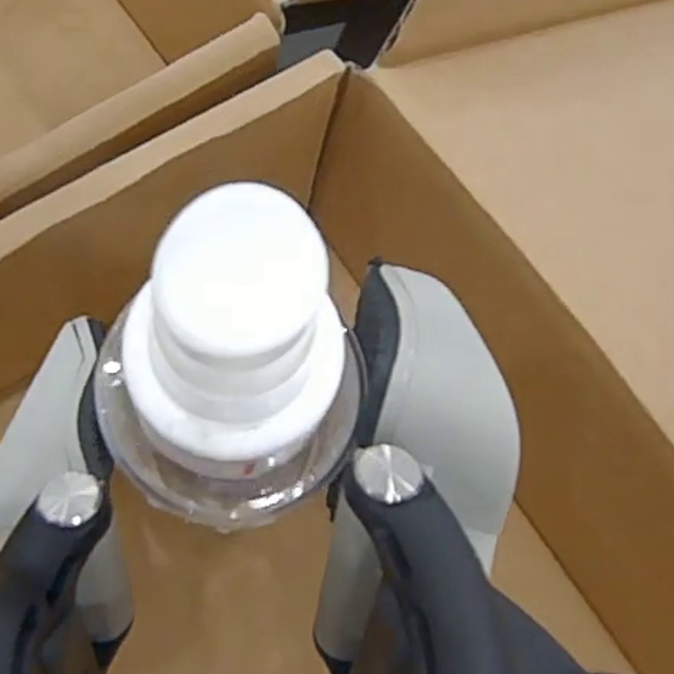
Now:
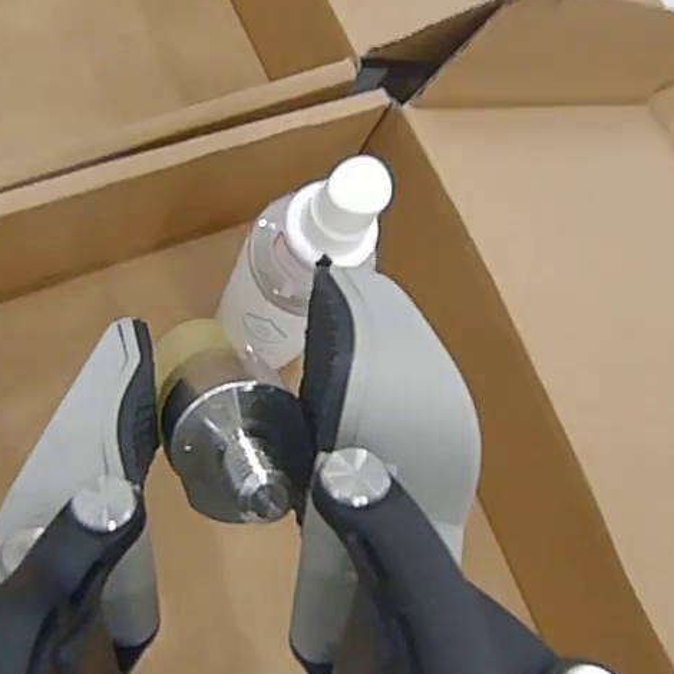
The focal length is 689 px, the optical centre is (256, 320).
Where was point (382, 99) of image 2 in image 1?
[333, 65]
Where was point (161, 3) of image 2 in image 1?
[4, 9]
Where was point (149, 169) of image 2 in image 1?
out of view
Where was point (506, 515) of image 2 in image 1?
out of view
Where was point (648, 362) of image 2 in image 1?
out of view
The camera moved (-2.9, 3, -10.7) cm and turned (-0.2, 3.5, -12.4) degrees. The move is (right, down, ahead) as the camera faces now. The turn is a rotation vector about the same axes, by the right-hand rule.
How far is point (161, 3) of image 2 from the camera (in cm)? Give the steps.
Same point in image 1: (4, 9)
Lens distortion: small
With the camera's turn undone = (4, 9) rotated by (0.2, -3.5, 12.4) degrees = (31, -53)
Disparity in x = 31 - 161 = -130 px
Pixels from centre = 31 - 256 = -225 px
Depth = (focal length × move right - pixels from centre × move ahead) / disparity = (689 × (-2.9) - (-225) × (-10.7)) / (-130) = (-1998.1 - 2407.5) / (-130) = -4405.6 / (-130) = 33.9 cm
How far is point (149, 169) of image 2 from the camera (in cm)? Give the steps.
Same point in image 1: out of view, so can't triangulate
Depth by eye ≈ 24.0 cm
